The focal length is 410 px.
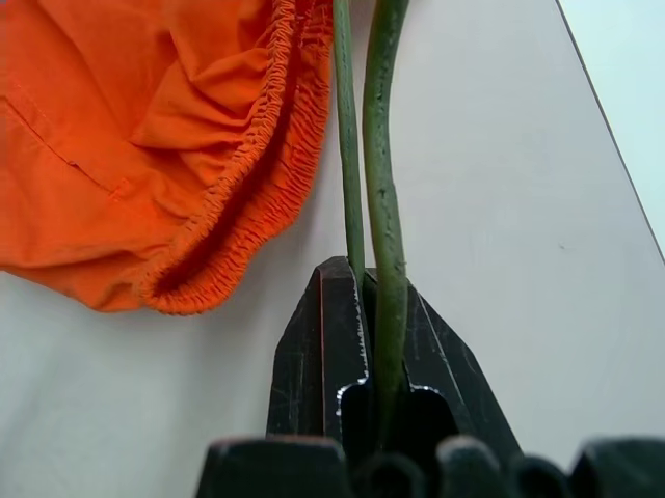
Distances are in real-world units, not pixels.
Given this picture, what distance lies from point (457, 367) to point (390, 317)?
0.012 metres

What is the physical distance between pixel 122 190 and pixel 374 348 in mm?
122

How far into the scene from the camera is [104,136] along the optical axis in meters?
0.156

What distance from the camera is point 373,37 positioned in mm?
60

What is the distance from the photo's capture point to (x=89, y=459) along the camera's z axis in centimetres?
16.6

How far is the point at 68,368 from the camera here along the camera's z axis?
16.6 centimetres

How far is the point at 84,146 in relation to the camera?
6.03 inches

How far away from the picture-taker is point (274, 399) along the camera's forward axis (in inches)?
2.30

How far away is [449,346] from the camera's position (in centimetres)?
6.5

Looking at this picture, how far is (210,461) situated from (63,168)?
0.468ft

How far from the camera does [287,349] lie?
0.066 metres

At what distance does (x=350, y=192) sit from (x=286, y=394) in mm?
45

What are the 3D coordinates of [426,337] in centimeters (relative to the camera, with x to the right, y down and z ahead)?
(1.6, 1.4, 6.5)

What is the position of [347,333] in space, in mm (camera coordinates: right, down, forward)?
(3, 13, 64)

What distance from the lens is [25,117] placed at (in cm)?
15.0

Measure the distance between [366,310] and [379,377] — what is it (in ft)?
0.050

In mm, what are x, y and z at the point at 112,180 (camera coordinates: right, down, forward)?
(-78, -25, 149)
